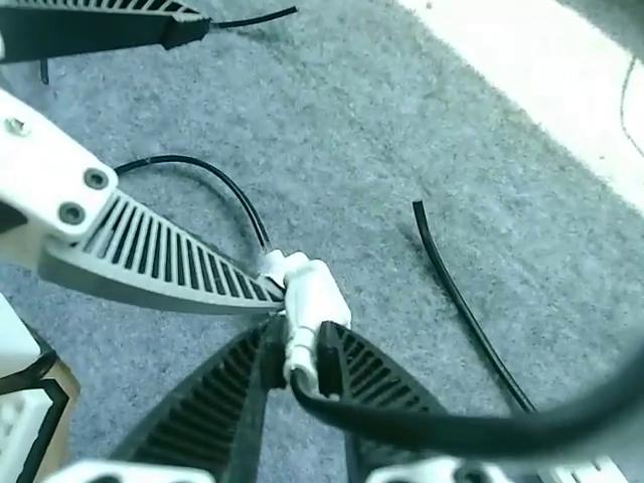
Next: depth of the grey carpet near x=403, y=121 minus depth of the white plug near x=311, y=293. Write numbers in words.

Five inches.

Next: depth of the point at x=493, y=110 minus depth of the point at x=47, y=323. Write numbers in words.

Two inches.

Next: depth of the point at x=584, y=67 minus depth of the point at x=38, y=394. Write numbers in words.

Three inches.

Depth of the point at x=454, y=199 from the viewer? Write numbers in words.

Eleven inches.

How long would a straight line from the white plug near x=311, y=293 to the grey carpet near x=403, y=121 be? Write numbers in words.

Seven inches.

please estimate depth for the point at x=217, y=185
Write numbers in words.

Ten inches.

